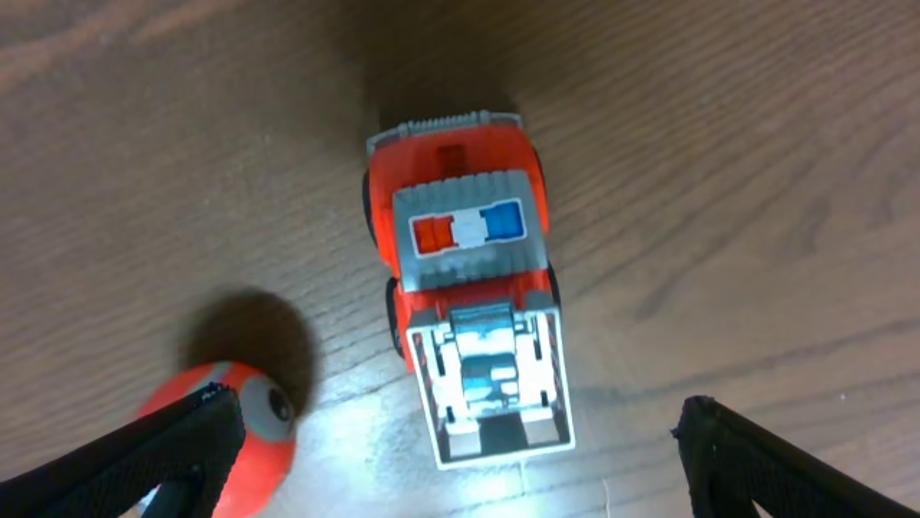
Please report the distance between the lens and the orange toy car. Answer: I'd estimate 4.9 in.
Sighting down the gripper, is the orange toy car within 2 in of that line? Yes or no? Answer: yes
